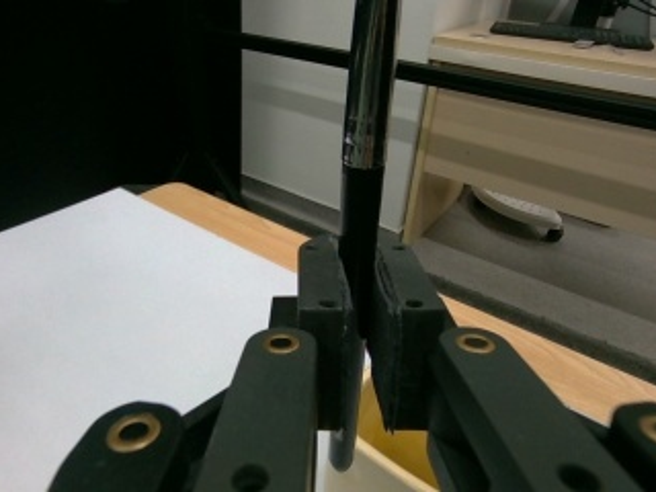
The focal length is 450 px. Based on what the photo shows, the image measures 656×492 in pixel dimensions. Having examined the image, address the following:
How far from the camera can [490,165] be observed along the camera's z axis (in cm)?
139.0

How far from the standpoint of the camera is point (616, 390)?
0.40 m

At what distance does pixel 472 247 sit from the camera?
1744mm

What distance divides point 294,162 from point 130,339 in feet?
4.82

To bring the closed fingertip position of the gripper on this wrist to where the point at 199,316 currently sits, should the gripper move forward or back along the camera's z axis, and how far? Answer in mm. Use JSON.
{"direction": "forward", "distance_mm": 310}

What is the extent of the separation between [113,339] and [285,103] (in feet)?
4.76

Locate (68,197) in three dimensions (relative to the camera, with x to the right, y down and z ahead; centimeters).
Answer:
(-78.2, -14.5, 131.0)

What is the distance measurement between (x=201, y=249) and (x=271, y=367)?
0.47 m

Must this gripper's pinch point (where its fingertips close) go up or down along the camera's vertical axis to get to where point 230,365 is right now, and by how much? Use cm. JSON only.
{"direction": "down", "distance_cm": 9.5}

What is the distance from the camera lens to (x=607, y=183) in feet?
4.01

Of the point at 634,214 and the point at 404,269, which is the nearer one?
the point at 404,269

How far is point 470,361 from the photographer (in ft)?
0.22

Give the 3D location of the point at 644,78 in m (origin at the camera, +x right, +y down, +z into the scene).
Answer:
(0.686, -0.363, 0.983)

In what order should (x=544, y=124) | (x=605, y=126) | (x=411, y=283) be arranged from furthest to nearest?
(x=544, y=124) → (x=605, y=126) → (x=411, y=283)

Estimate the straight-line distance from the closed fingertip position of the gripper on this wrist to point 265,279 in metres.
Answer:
0.37

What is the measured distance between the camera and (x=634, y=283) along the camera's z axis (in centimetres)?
160.0

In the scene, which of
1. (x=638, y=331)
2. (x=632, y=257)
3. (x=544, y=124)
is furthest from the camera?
(x=632, y=257)

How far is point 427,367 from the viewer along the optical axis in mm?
79

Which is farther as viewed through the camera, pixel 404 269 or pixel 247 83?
pixel 247 83

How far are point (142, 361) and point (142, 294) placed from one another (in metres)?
0.09

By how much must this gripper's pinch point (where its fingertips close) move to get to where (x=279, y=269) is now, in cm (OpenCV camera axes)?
(-5.9, 2.0, 38.1)

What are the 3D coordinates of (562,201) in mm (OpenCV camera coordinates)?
(683, -128, 1317)

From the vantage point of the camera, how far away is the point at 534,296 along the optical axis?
1504mm

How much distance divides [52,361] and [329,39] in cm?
132.9

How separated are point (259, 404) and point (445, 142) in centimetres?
147.7

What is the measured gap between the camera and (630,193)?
3.941ft

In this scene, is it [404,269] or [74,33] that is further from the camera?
[74,33]
